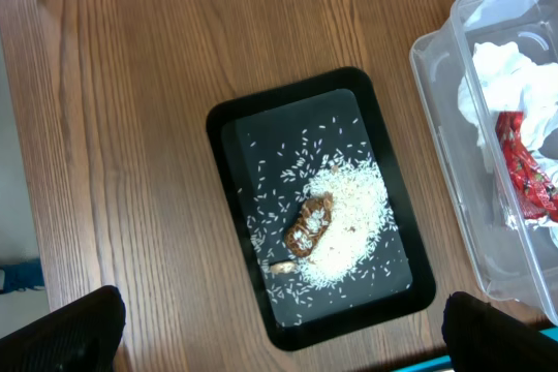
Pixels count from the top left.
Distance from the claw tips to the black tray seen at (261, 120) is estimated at 323 millimeters.
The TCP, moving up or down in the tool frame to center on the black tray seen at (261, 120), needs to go 31 millimeters down.
